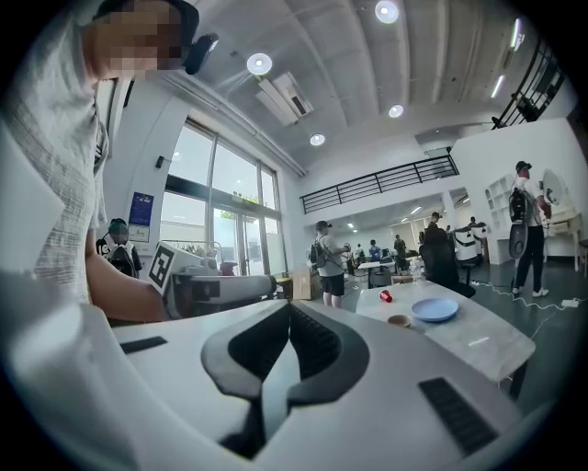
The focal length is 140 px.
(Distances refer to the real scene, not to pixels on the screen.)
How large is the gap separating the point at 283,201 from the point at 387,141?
4.791m

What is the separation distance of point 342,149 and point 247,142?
3827 millimetres

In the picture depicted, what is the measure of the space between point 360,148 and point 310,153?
2167mm

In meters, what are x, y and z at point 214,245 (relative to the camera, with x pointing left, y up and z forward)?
(1.523, -0.276, 2.481)

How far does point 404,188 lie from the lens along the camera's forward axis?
3873 mm

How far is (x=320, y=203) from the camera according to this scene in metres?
5.429

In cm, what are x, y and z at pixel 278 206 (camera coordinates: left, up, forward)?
(49.2, 86.2, 481.1)

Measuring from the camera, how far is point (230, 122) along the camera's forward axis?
9.797 ft

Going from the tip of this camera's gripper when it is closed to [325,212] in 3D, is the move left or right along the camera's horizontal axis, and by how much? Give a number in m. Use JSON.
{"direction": "right", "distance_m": 1.267}

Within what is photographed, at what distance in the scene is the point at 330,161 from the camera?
534.2cm

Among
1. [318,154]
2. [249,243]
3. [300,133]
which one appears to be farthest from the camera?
[318,154]

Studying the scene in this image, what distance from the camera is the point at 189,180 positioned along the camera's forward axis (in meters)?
2.292

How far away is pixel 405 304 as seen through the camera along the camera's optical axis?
0.658 m

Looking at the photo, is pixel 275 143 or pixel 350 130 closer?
pixel 275 143

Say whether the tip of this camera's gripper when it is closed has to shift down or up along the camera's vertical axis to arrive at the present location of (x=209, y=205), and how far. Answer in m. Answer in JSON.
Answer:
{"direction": "up", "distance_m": 0.579}

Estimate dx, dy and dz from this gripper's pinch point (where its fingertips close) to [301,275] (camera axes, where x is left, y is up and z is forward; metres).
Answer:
(-0.251, -1.152, 3.531)

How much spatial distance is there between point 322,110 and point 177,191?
5.036m

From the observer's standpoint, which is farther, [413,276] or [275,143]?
[275,143]

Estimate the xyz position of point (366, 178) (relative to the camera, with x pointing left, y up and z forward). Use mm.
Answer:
(-2721, 1932, 4616)

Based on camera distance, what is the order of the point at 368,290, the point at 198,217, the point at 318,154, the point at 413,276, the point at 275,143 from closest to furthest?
the point at 413,276, the point at 368,290, the point at 198,217, the point at 275,143, the point at 318,154

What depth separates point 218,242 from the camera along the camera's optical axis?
2670 millimetres

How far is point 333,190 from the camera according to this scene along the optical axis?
5200mm

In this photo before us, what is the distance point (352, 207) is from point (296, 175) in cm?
280.5

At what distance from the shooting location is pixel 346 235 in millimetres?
7031

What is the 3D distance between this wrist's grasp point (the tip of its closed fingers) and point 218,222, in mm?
3123

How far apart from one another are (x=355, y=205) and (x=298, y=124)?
362.1 centimetres

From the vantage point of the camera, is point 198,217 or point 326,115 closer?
point 198,217
